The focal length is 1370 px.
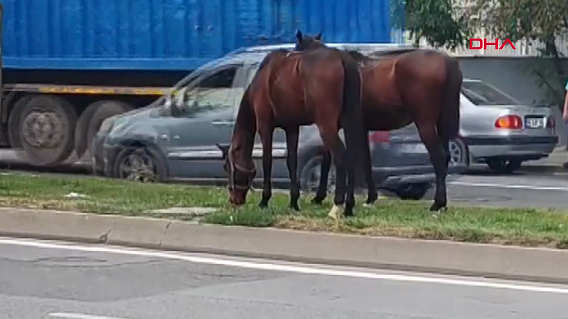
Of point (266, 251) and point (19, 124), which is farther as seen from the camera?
point (19, 124)

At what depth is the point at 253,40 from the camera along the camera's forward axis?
18151mm

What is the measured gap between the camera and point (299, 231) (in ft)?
37.7

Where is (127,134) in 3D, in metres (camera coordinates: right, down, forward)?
(-1.91, -0.31, 16.65)

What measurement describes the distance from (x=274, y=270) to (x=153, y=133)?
595cm

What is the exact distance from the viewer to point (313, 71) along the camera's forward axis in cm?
1240

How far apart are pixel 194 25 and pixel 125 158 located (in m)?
2.62

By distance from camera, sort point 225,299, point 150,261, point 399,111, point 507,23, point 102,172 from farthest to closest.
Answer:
point 507,23
point 102,172
point 399,111
point 150,261
point 225,299

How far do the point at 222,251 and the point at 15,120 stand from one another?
345 inches

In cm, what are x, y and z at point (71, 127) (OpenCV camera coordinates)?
(-297, -45, 1910)

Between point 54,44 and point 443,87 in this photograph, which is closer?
point 443,87

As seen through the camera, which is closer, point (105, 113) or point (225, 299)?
point (225, 299)

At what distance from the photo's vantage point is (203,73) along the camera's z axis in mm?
16293

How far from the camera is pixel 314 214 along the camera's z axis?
1241 cm

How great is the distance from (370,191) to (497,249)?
302 centimetres

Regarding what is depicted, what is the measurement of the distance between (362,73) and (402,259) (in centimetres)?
291

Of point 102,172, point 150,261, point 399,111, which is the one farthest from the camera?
point 102,172

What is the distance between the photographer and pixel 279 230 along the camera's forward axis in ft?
38.0

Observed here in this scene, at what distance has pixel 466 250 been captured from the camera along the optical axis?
34.9ft

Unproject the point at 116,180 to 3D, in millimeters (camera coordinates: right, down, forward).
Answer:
(-2054, 256, 16733)

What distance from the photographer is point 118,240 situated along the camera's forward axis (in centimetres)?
1220

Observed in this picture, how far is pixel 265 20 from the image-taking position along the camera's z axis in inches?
712

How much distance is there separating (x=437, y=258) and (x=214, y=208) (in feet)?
9.76
